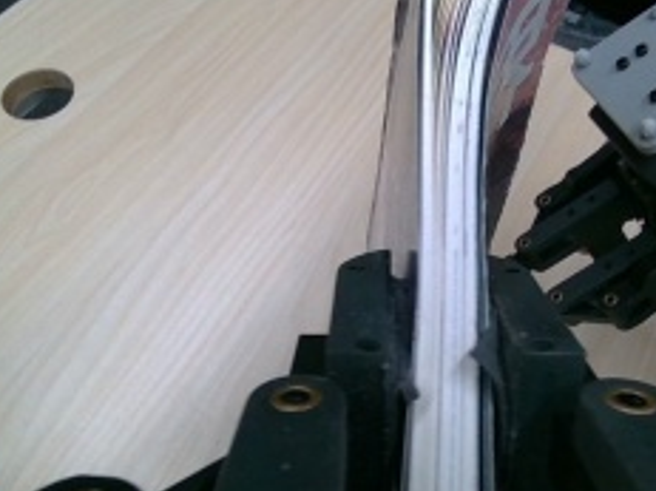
Could you check which is nearer to the camera, pixel (32, 180) or the stacked pages seen at (458, 106)? Tell me briefly. Answer: Should be the stacked pages seen at (458, 106).
How far off is pixel (225, 236) from whoever took this picture (m)? No need to be exact. Tell me briefly. Answer: Roughly 0.39 m.
How far is it from the stacked pages seen at (458, 106) over to pixel (140, 251) (m)? No need to be exact. Tell me briefly. Answer: 0.33 m
Is pixel (140, 251) less than 0.27 m out from the lens? Answer: no
Does pixel (350, 373) or pixel (18, 296) sit farther from the camera? Tell me briefly. Answer: The farther one is pixel (18, 296).
Not the pixel distance, the real one: how far is pixel (225, 236) from pixel (117, 41) (m)? No need to be exact. Tell me briefly. Answer: Somewhere around 0.20 m.
Please tell me the depth of pixel (208, 177) as seen from the camera. Report lengths in m. No need to be exact. Tell me briefly. Answer: That's 0.42 m.
How far into the scene is pixel (117, 41), counting from the camera (m)? No need to be exact. Tell me briefly. Answer: 0.49 m from the camera.
